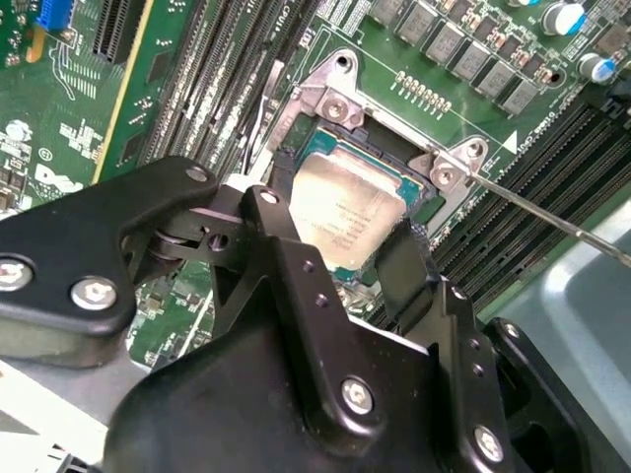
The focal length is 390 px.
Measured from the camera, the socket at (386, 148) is 0.142 meters away.
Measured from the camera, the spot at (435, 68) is 0.127 meters away.
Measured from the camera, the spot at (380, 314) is 0.184 meters away.
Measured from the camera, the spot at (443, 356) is 0.089 meters away.
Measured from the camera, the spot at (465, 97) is 0.131 meters away.
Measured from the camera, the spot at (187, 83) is 0.131 meters away.
